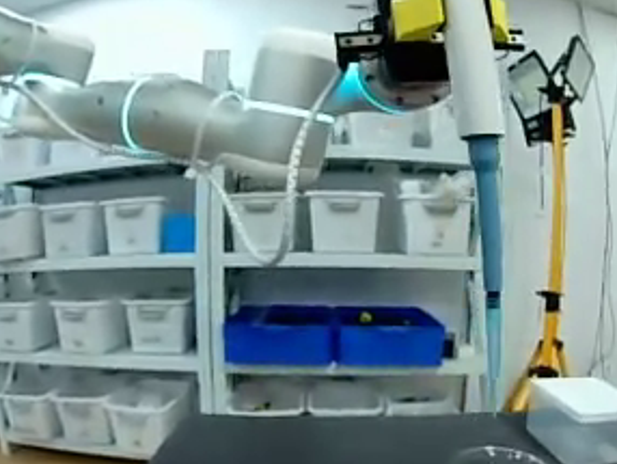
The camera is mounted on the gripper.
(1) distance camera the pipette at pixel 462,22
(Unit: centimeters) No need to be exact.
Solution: Approx. 21cm.
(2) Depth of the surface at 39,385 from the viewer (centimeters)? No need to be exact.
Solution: Approx. 191cm.
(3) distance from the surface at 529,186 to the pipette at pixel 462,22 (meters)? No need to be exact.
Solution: Approx. 2.27m.
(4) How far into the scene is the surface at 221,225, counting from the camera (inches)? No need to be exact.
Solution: Approx. 69in.
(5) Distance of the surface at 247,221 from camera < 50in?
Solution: No.
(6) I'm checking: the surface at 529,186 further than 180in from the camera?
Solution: No.
